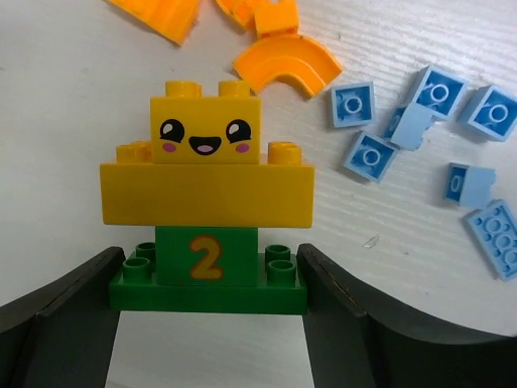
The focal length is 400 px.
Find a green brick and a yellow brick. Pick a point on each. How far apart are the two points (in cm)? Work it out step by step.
Green brick: at (187, 250), depth ≈ 12.0 cm
Yellow brick: at (197, 129), depth ≈ 11.3 cm
Gap in the image plane ≈ 3.5 cm
Depth gap = 12.0 - 11.3 = 0.7 cm
Total distance = sqrt(gap in the image plane^2 + depth gap^2) = sqrt(3.5^2 + 0.7^2) = 3.6 cm
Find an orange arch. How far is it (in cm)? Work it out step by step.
Location: (284, 55)
Edges: (236, 59), (342, 69)
Size in pixels = sqrt((342 - 236)^2 + (69 - 59)^2) = 106 px
Physical size ≈ 4.2 cm
Distance from the camera = focal length * physical size / size in pixels = 400 * 4.2 / 106 = 15.8 cm
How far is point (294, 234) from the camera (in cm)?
17.7
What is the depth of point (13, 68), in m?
0.180
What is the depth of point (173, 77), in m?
0.171
